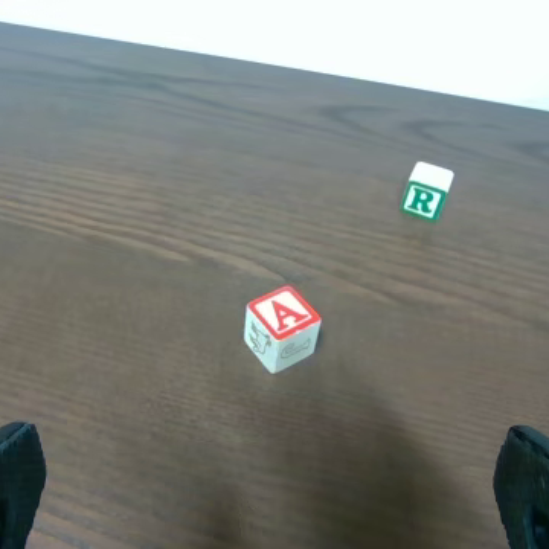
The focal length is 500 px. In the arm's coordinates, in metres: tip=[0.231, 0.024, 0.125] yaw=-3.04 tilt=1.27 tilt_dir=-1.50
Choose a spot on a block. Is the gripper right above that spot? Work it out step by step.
Block: pixel (281, 331)
Where the gripper would land: below the image
Offset right in the image ≈ 0.019 m
Offset up in the image ≈ 0.119 m
Image right, in the arm's axes = (cos(yaw), sin(yaw)) = (cos(-3.04), sin(-3.04)) = (-0.995, -0.101)
Image up, in the arm's axes = (-sin(yaw), cos(yaw)) = (0.101, -0.995)
Move = offset right × image right + offset up × image up = 0.019 × (-0.995, -0.101) + 0.119 × (0.101, -0.995) = (-0.007, -0.120) m
New position = tip + move = (0.231, 0.024) + (-0.007, -0.120) = (0.224, -0.096) m
Length of the move = √((-0.007)² + (-0.120)²) = 0.120 m
Lined up (within 0.02 m)? 0.120 ≥ 0.02, so no
